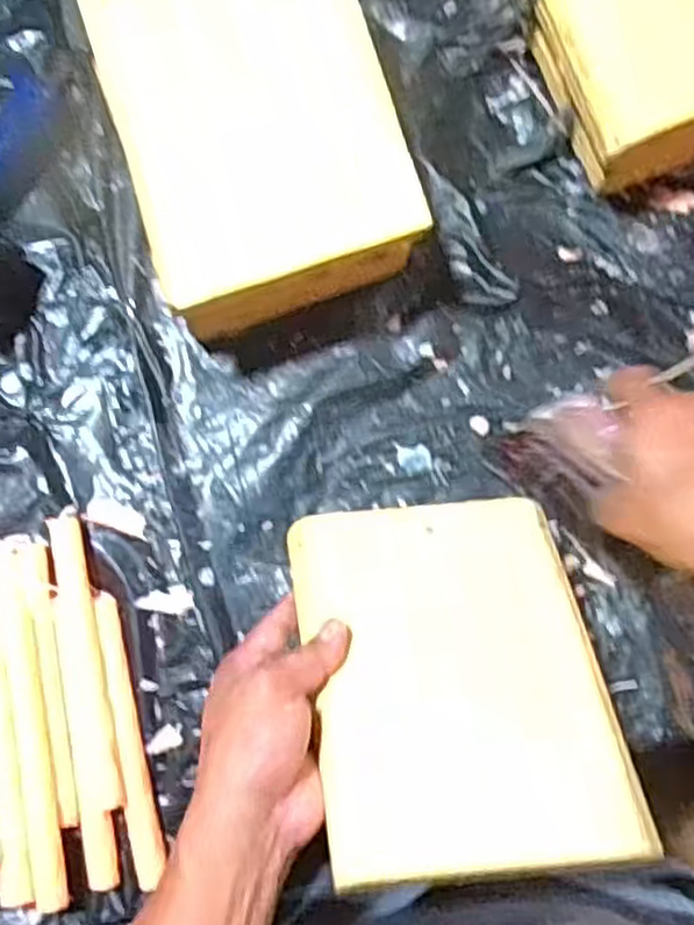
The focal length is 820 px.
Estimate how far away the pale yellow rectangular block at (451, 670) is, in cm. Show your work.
Endpoints: (446, 504), (499, 876)
Actual span ≈ 20.8 cm
Span in pixels = √((499 − 446)² + (876 − 504)²) = 376 px
Distance from the camera = focal length × actual span / span in pixels = 820 × 20.8 / 376 = 45.4 cm
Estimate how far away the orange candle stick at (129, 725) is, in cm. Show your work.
Endpoints: (97, 593), (154, 886)
Actual span ≈ 20.4 cm
Span in pixels = √((154 − 97)² + (886 − 593)²) = 298 px
Distance from the camera = focal length × actual span / span in pixels = 820 × 20.4 / 298 = 56.1 cm
